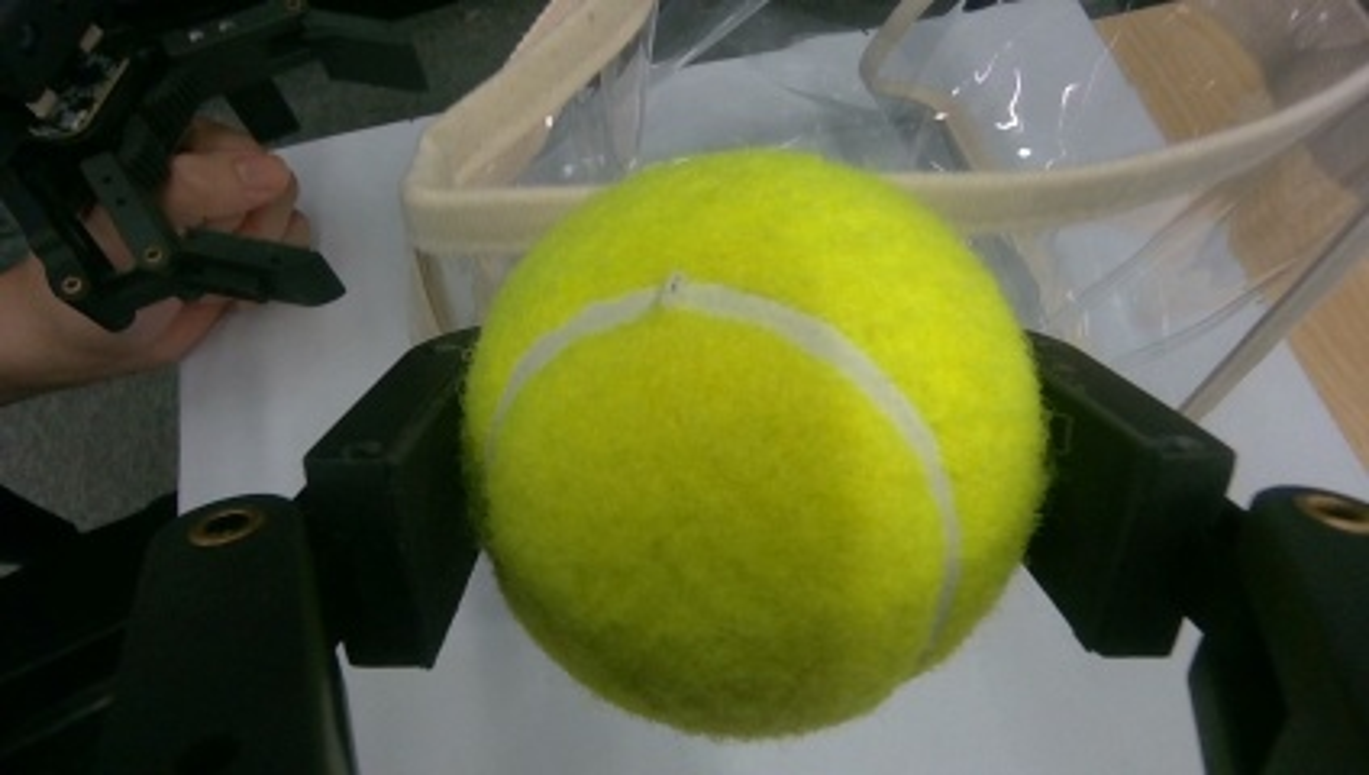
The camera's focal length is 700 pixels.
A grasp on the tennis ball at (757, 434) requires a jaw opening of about 62 mm.
